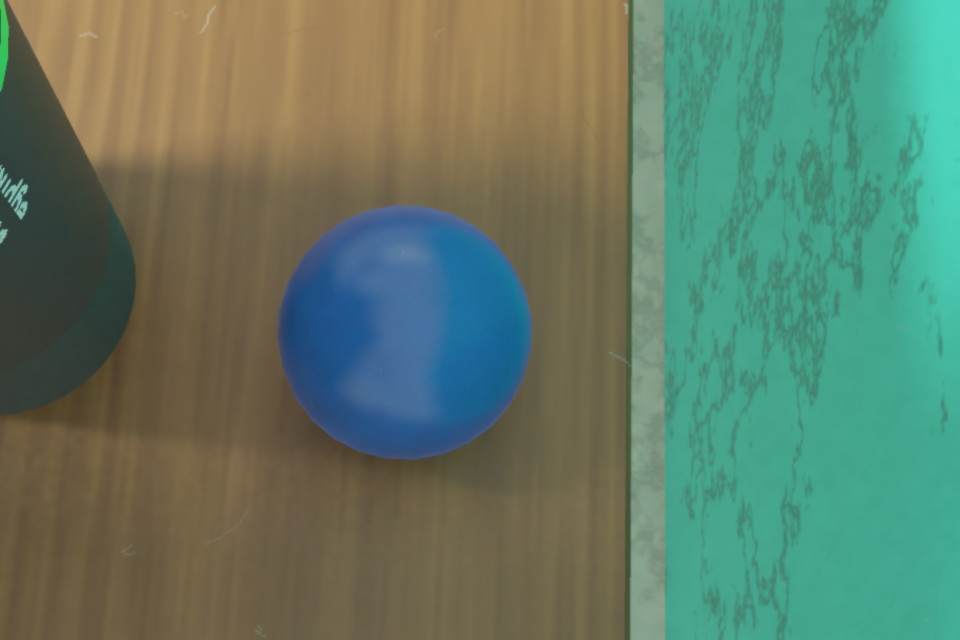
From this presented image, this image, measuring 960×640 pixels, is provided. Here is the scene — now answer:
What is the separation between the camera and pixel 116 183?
1.373 feet

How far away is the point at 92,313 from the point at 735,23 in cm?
72.1

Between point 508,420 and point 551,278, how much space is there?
0.146 ft

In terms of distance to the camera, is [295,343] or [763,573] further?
[763,573]

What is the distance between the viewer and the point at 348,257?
352 millimetres

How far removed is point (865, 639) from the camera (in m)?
0.660

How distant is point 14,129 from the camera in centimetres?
28.2

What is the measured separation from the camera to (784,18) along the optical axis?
86.7 centimetres

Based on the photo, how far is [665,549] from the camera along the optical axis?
3.820 feet

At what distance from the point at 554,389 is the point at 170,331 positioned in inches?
4.37

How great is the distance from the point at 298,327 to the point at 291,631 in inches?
3.46

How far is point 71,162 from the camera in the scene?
1.071ft

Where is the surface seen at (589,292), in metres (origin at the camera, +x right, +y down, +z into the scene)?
(0.032, -0.008, 0.418)

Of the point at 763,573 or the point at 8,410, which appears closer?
the point at 8,410

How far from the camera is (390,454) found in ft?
1.198

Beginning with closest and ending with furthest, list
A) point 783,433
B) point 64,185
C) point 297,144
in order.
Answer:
point 64,185, point 297,144, point 783,433

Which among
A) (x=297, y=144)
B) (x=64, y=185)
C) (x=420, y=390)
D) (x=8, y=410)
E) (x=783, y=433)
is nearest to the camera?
(x=64, y=185)

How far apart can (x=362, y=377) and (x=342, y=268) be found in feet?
0.090

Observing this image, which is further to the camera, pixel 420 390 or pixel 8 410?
pixel 8 410

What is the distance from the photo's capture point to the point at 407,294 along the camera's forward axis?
1.130 ft

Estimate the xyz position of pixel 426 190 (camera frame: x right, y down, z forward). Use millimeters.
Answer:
(-16, -38, 424)

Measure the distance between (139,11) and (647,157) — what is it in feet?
2.851

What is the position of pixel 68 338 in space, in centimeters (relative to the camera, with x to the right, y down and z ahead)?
(-10.6, 0.5, 36.8)
